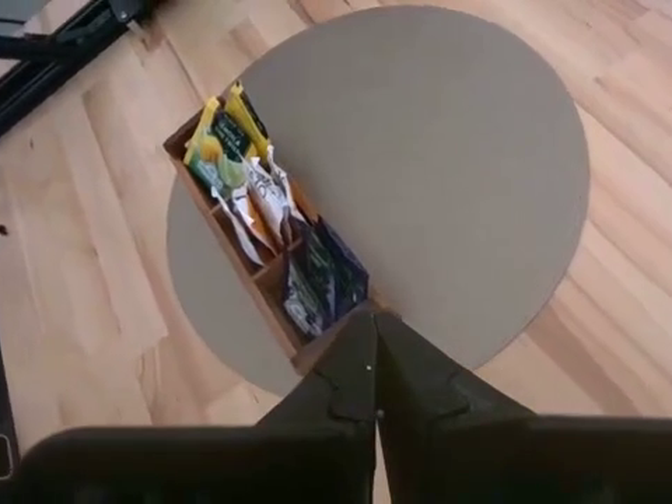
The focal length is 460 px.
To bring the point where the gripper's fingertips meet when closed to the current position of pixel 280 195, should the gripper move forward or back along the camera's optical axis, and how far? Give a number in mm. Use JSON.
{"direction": "forward", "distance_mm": 223}

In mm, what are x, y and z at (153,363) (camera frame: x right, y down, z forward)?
(-168, 102, 411)

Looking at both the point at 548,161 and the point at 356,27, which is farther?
the point at 356,27

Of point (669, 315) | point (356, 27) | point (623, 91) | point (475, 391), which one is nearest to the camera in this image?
point (475, 391)

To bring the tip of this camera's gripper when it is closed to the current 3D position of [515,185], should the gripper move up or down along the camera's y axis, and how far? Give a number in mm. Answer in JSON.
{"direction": "up", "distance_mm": 70}

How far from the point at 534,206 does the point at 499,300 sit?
76 mm

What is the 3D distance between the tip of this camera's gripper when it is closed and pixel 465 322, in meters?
0.237

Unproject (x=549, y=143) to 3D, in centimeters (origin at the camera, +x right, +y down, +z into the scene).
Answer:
(16.5, -8.4, 35.1)

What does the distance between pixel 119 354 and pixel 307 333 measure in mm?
206

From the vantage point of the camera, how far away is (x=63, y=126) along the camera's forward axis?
0.573 metres

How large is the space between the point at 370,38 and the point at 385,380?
43.1 centimetres

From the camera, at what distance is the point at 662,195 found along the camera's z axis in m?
0.313

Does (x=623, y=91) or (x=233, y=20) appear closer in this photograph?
(x=623, y=91)

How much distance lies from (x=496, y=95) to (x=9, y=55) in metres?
0.569

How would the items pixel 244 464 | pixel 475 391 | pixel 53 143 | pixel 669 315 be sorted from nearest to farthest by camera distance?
pixel 244 464 < pixel 475 391 < pixel 669 315 < pixel 53 143

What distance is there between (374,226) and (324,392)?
31.7 cm

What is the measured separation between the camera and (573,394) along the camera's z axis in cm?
29.3

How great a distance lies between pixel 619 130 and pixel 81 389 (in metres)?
0.515

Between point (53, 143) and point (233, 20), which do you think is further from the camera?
point (53, 143)

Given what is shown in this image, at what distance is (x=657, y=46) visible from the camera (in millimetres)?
347

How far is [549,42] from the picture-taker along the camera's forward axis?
1.242 ft

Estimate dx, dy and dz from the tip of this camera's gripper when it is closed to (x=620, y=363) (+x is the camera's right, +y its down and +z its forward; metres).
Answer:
(0.173, 0.052, 0.180)

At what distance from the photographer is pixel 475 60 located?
39.6 cm

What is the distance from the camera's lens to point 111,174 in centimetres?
51.3

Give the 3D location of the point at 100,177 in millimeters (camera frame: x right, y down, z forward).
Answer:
(-273, -86, 517)

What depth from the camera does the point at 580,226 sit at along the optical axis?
0.323 meters

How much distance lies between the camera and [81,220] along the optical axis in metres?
0.505
